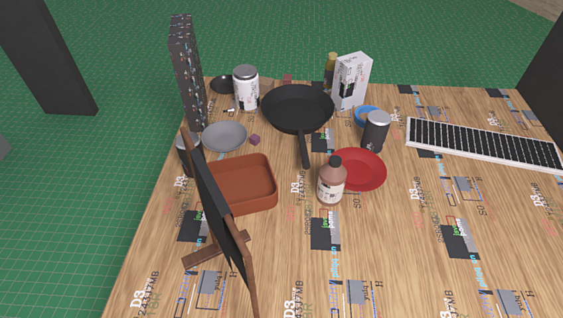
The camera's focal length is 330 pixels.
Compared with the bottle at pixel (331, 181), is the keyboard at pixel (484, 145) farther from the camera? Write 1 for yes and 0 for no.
1
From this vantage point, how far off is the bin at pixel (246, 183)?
35.5 inches
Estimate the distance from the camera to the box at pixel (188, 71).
34.8 inches
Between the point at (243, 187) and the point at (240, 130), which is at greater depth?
the point at (240, 130)
